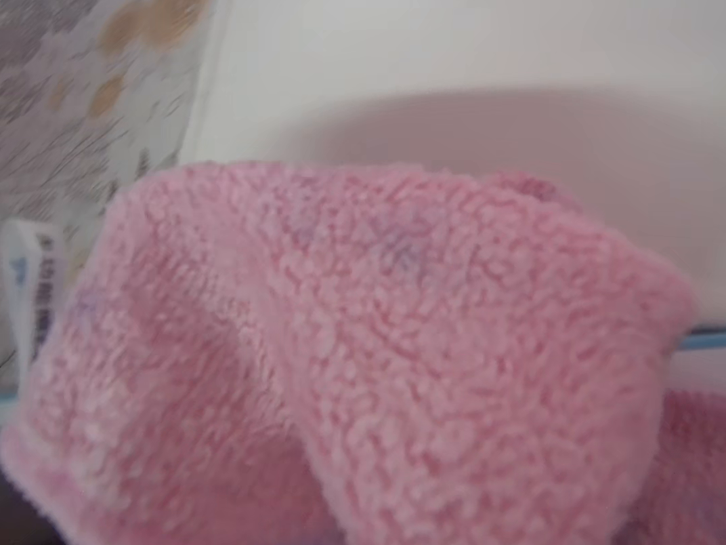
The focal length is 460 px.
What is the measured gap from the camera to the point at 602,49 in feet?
0.32

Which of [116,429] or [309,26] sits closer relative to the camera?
[116,429]

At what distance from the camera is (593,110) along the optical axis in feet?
0.32

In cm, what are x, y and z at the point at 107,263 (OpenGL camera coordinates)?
(-4.6, 0.2, -9.2)

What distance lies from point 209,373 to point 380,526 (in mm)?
41

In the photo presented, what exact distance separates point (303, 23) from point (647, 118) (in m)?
0.11

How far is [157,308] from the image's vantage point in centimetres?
9.0

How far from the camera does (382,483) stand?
68 millimetres

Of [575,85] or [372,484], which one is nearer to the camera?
[372,484]

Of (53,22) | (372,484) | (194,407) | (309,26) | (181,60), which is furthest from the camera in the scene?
(53,22)

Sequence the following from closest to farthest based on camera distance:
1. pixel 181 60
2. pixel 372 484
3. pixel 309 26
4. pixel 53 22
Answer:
pixel 372 484 < pixel 309 26 < pixel 181 60 < pixel 53 22

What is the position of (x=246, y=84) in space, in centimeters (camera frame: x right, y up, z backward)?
(-3.9, 6.1, -15.8)

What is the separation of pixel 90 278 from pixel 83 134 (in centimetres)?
16.0

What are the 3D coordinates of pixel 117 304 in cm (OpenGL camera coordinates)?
(-4.3, -0.5, -9.0)

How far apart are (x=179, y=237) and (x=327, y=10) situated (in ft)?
0.31

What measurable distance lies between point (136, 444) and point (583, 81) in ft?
0.38

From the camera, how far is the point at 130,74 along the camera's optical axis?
21.6 centimetres

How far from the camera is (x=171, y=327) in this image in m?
0.09

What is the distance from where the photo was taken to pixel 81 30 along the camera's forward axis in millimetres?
243

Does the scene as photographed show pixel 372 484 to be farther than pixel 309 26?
No

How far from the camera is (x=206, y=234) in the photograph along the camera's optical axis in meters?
0.09

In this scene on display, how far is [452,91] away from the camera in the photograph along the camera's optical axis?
11.7 cm

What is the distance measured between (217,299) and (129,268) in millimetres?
17
